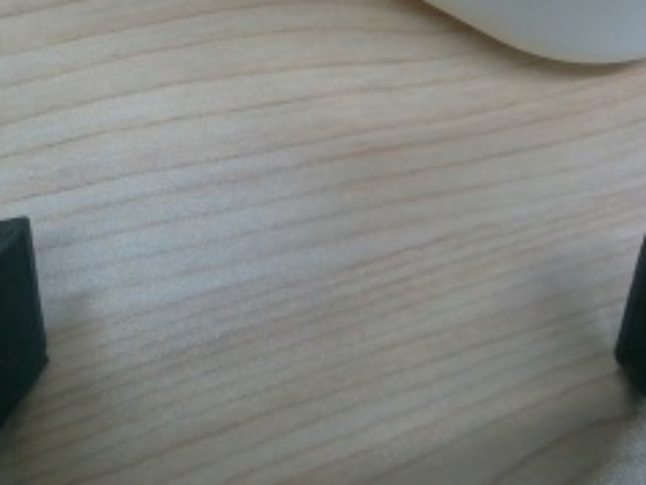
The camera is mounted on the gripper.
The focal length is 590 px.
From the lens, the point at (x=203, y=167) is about 10.9 cm away.
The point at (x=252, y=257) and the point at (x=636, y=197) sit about 7.2 cm from each other.
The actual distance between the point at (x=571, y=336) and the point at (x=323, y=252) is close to 4.4 cm.
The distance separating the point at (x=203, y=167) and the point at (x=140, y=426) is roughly 4.7 cm.
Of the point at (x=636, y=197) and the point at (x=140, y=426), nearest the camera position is the point at (x=140, y=426).
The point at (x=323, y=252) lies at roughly 10.5 cm from the camera.
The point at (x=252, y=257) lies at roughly 10.4 cm from the camera.
